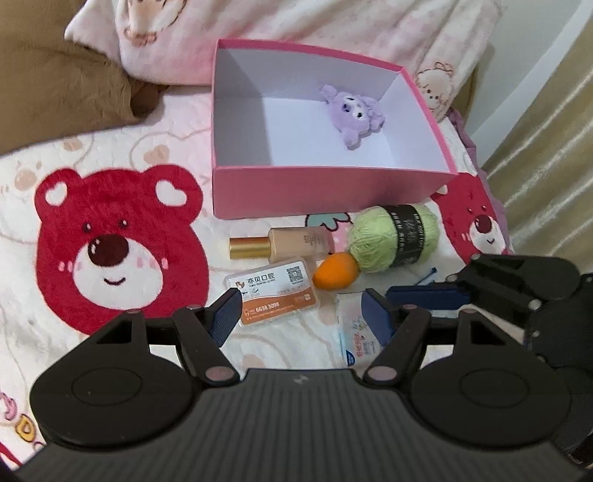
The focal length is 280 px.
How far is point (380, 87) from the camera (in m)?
0.398
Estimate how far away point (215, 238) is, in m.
0.303
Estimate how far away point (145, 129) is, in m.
0.320
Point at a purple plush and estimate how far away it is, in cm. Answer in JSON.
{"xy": [355, 114], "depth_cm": 38.3}
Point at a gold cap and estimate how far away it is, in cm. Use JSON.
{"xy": [241, 248], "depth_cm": 29.0}
